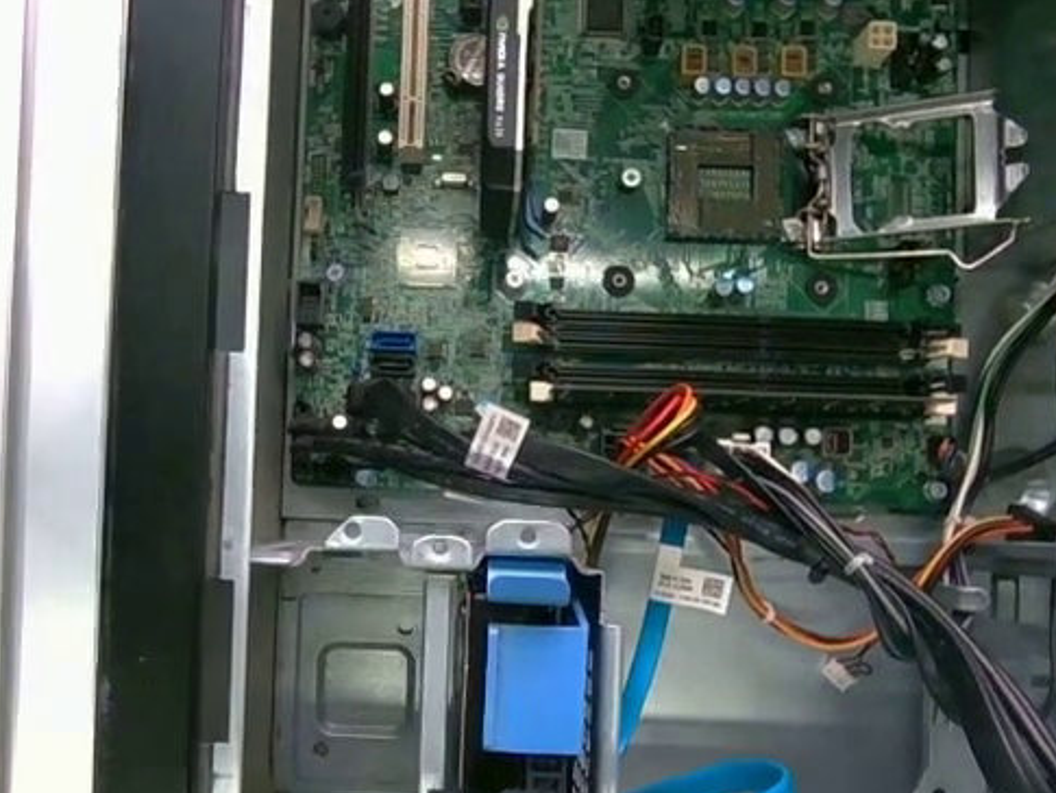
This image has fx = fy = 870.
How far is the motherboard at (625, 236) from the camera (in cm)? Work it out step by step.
Real size: about 23.0 cm
Edge pixels: (300, 234), (934, 238)
Size in the image = sqrt((934 - 300)^2 + (238 - 234)^2) = 634 px
Distance from the camera = focal length * real size / size in the image = 870 * 23.0 / 634 = 31.6 cm
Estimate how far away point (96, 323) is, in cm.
34.1
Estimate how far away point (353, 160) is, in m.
0.31
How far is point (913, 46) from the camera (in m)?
0.31
